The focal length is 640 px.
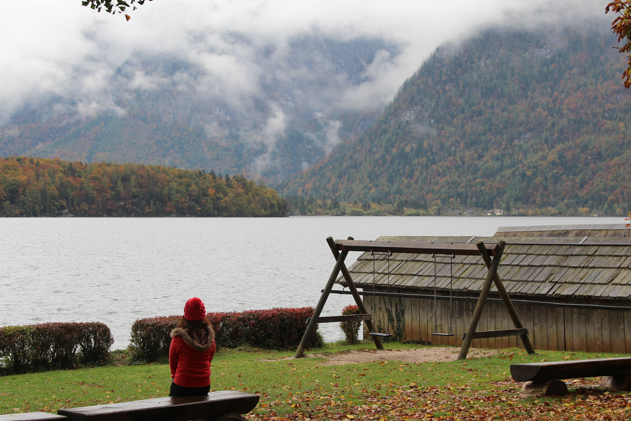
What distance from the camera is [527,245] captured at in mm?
17672

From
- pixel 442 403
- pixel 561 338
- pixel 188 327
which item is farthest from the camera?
pixel 561 338

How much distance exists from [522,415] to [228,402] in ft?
12.5

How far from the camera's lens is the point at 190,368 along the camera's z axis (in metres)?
7.45

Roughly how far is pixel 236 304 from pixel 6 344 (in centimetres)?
2492

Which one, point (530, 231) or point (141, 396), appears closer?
point (141, 396)

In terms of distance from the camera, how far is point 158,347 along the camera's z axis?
16386 mm

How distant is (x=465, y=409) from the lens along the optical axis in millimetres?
8811

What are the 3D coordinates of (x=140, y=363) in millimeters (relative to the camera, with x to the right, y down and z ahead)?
(-4421, 3860, 16045)

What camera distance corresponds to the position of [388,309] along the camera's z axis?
19302 mm

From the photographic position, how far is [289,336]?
18.7m

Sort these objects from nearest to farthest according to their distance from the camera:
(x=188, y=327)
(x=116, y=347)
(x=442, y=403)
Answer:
(x=188, y=327), (x=442, y=403), (x=116, y=347)

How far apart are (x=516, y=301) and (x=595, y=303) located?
2000mm

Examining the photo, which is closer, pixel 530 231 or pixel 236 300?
pixel 530 231

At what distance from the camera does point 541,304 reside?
16115 millimetres

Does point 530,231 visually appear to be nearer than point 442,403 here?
No

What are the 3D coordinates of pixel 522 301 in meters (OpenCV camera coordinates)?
(5.32, 2.33, 16.50)

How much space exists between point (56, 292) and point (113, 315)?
12276 millimetres

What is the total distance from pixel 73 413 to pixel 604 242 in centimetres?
1387

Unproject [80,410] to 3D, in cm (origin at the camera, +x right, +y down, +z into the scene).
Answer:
(-240, 205, 649)

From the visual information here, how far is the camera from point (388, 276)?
744 inches

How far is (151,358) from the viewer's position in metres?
16.2

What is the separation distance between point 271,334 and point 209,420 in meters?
11.2
